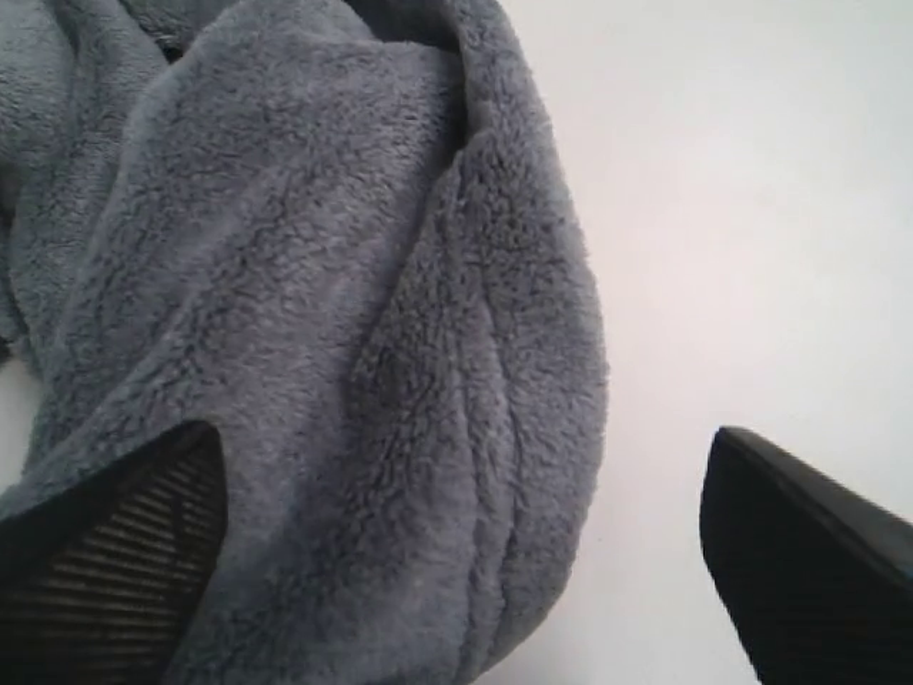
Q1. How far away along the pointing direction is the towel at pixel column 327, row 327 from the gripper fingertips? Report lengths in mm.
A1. 21 mm

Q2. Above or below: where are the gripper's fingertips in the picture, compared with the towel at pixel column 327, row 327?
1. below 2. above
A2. 1.

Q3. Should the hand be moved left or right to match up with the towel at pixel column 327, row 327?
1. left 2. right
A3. 1.

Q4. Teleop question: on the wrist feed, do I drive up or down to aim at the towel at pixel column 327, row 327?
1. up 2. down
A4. 1.

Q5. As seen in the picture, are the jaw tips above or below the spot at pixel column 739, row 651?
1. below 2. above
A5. 2.

